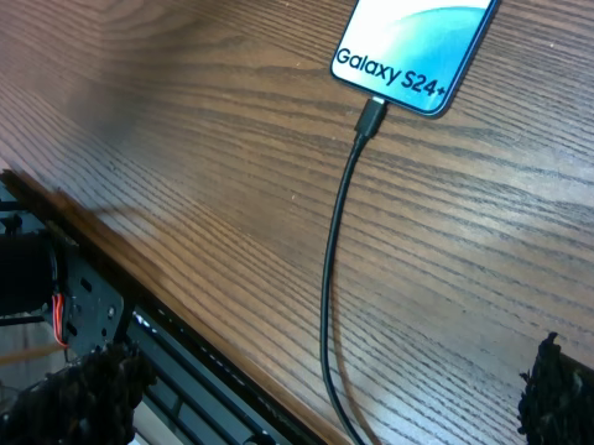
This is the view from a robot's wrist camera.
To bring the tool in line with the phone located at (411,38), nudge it right.
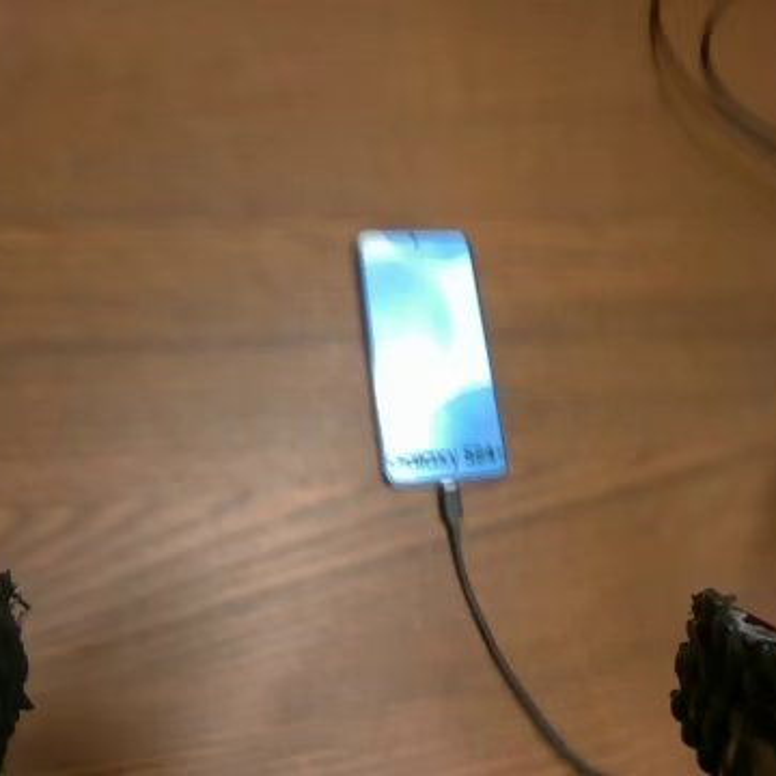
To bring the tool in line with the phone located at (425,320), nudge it right.
